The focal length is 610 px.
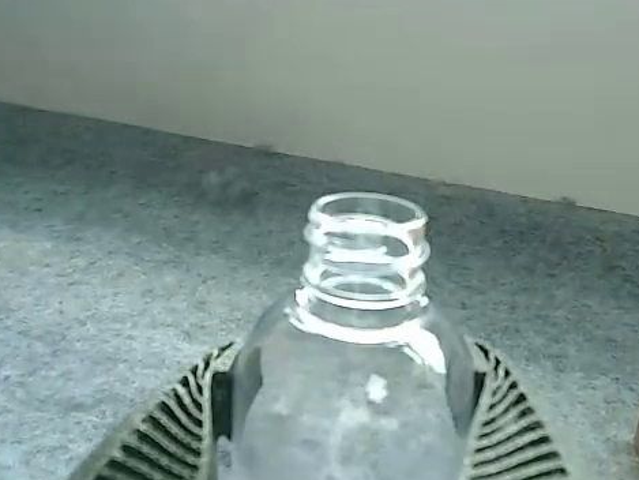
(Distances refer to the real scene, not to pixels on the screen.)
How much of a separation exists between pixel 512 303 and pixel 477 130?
0.15m

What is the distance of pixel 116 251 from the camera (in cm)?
39.7

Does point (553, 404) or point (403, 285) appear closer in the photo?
point (403, 285)

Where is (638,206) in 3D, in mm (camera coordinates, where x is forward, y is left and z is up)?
(427, -226, 24)

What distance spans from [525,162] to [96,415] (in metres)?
0.33

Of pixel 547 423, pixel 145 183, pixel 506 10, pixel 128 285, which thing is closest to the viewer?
pixel 547 423

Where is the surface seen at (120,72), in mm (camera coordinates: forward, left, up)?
(553, 176, 148)

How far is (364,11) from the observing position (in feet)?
1.43

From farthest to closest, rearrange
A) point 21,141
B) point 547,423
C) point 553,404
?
point 21,141, point 553,404, point 547,423

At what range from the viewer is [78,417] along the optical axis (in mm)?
280

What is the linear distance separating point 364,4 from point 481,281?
0.702 feet

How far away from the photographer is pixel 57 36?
55.9 cm

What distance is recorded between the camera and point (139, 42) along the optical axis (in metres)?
0.53

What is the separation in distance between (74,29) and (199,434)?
534 millimetres

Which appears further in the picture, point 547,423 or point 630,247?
point 630,247

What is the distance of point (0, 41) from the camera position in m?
0.59

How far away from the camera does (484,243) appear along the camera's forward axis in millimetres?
398

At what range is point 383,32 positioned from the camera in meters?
0.44

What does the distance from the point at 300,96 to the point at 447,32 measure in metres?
0.13

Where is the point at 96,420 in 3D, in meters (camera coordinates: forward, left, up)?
(0.279, 0.099, -0.080)

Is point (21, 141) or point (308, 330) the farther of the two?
point (21, 141)

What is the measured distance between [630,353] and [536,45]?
209mm

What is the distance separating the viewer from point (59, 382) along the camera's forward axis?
0.30 m
